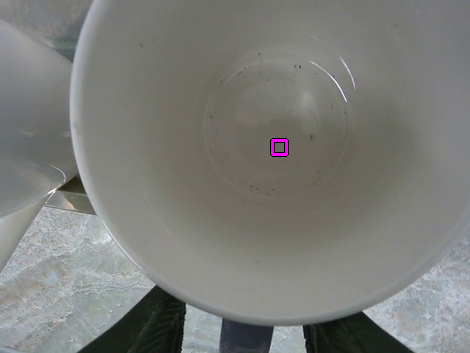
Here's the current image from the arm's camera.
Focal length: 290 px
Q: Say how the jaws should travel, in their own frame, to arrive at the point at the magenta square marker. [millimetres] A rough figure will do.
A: To land the fingertips on the point at the magenta square marker, translate the gripper 16mm to the right, 27mm up and 55mm forward.
